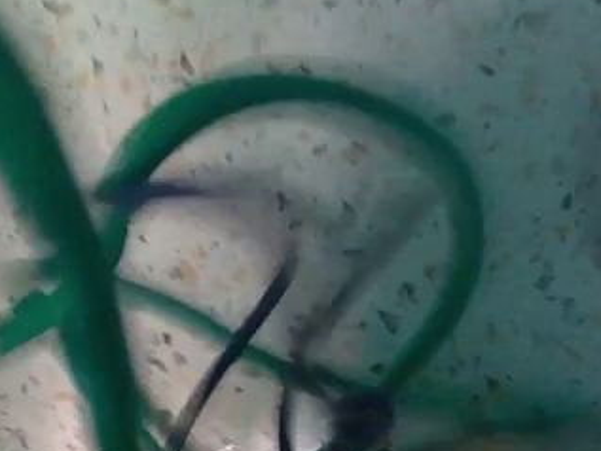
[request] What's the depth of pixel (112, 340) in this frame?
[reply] around 113 mm
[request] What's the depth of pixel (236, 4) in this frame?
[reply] around 96 mm
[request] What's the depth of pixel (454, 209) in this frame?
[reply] around 93 mm
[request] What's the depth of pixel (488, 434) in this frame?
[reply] around 97 mm
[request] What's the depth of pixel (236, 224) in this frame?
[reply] around 102 mm
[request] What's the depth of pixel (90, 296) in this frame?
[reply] around 112 mm
